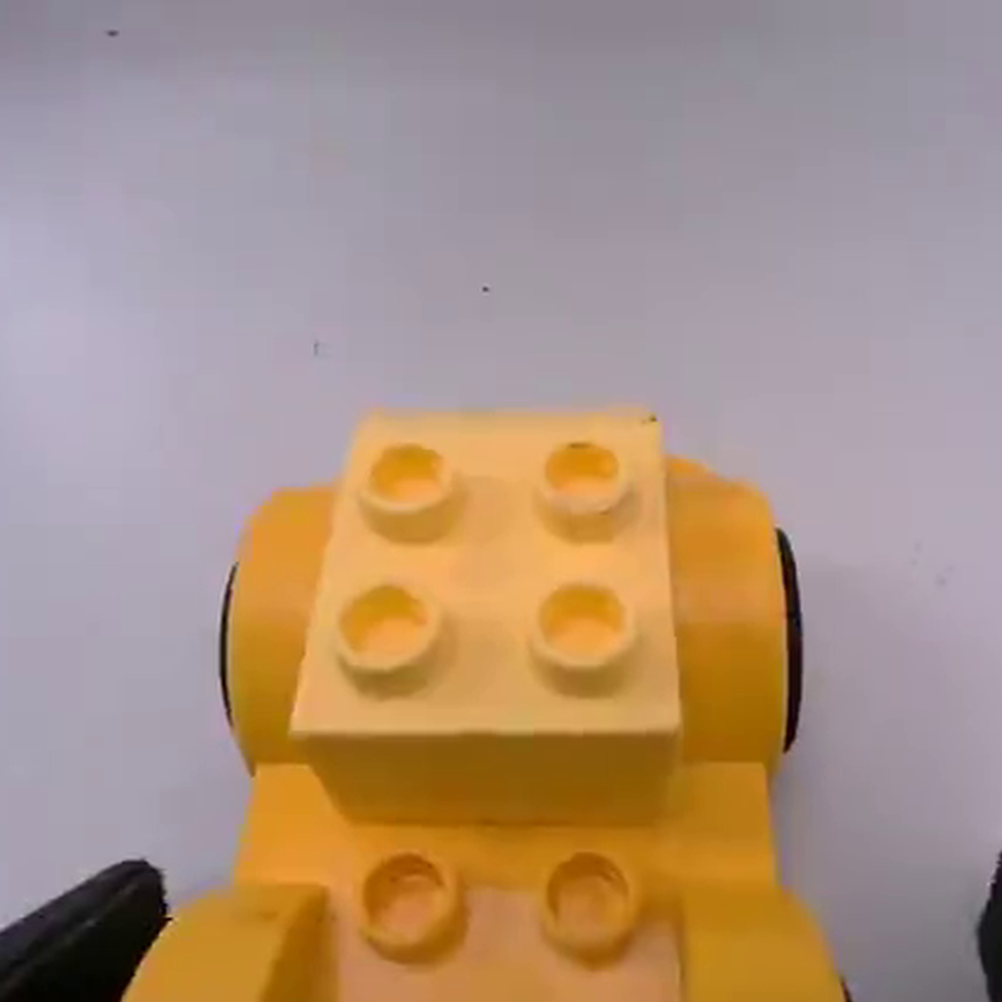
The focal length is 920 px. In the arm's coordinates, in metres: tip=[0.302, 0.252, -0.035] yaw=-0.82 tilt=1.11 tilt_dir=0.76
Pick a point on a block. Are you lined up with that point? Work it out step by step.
Block: at (490, 668)
Where the gripper would land if lowered vertically: (580, 909)
Offset right in the image ≈ -0.007 m
Offset up in the image ≈ 0.009 m
Image right, in the arm's axes = (cos(yaw), sin(yaw)) = (cos(-0.82), sin(-0.82)) = (0.682, -0.731)
Image up, in the arm's axes = (-sin(yaw), cos(yaw)) = (0.731, 0.682)
Move = offset right · image right + offset up · image up = -0.007 · (0.682, -0.731) + 0.009 · (0.731, 0.682) = (0.002, 0.011) m
Goal = tip + move = (0.302, 0.252) + (0.002, 0.011) = (0.304, 0.263) m
Length of the move = √(0.002² + 0.011²) = 0.011 m
Lined up (within 0.02 m)? 0.011 < 0.02, so yes
